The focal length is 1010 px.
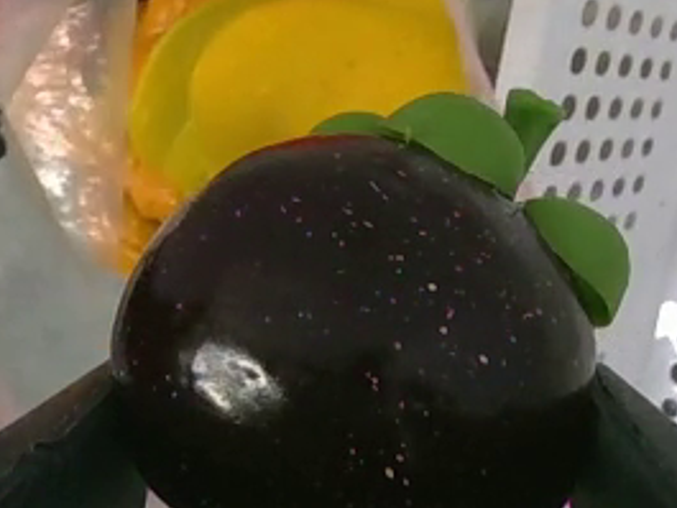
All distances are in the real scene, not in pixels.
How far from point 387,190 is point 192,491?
4.3 cm

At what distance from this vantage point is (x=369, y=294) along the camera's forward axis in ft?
0.38

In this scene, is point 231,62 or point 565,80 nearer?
point 565,80

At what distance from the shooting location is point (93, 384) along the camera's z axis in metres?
0.13

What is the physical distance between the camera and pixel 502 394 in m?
0.12

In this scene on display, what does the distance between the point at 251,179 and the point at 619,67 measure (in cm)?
16.2

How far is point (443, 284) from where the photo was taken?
116 millimetres

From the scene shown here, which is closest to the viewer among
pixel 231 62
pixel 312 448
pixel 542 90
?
pixel 312 448

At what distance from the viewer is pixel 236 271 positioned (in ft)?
0.39

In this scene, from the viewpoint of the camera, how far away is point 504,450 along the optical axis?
115mm

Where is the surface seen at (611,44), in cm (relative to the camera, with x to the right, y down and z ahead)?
(6.9, -5.3, 25.1)

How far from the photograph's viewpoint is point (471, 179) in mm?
125

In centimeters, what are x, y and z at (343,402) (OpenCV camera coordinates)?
(0.1, 1.7, 11.3)

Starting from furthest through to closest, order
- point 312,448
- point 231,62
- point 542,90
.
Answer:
point 231,62, point 542,90, point 312,448

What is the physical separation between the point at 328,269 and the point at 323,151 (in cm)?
1.8

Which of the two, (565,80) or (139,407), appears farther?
(565,80)

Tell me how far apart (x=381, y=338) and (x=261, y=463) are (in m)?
0.02

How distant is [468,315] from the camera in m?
0.12

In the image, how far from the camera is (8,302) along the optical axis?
1.590 feet

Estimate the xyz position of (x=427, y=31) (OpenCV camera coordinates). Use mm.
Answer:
(24, -58, 262)

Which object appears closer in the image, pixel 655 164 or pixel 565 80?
pixel 565 80

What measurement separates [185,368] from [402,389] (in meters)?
0.03
